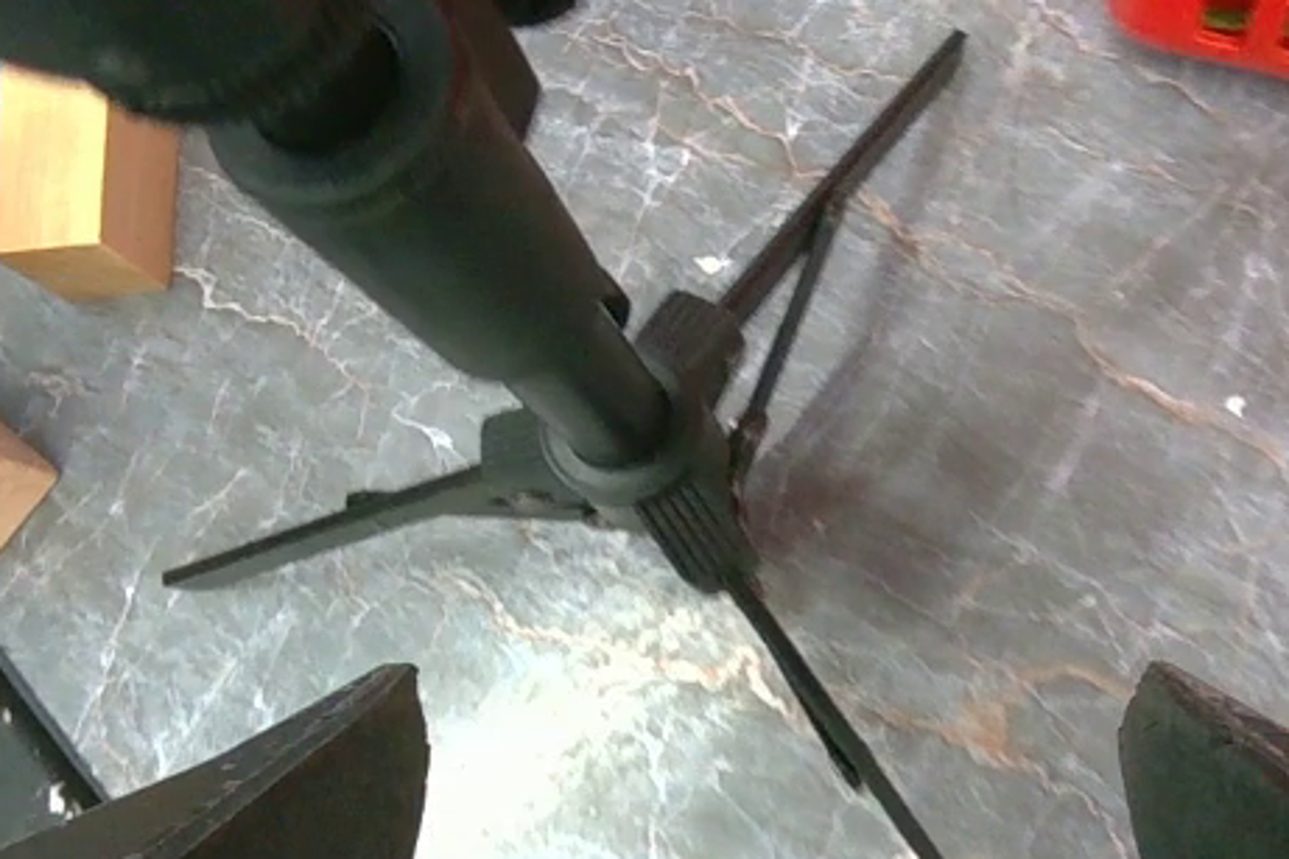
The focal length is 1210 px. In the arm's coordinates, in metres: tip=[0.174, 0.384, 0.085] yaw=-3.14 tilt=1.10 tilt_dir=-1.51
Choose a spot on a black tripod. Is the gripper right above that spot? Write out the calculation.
Black tripod: at (283, 18)
Spot straight below the gripper: (817, 724)
Gap right in the image ≈ -0.011 m
Gap up in the image ≈ 0.022 m
Image right, in the arm's axes = (cos(yaw), sin(yaw)) = (cos(-3.14), sin(-3.14)) = (-1.000, -0.002)
Image up, in the arm's axes = (-sin(yaw), cos(yaw)) = (0.002, -1.000)
Move = gap right * image right + gap up * image up = -0.011 * (-1.000, -0.002) + 0.022 * (0.002, -1.000) = (0.011, -0.022) m
New position = tip + move = (0.174, 0.384) + (0.011, -0.022) = (0.185, 0.362) m
Distance to move = sqrt(0.011^2 + (-0.022)^2) = 0.025 m
Lined up (within 0.02 m)? 0.025 >= 0.02, so no
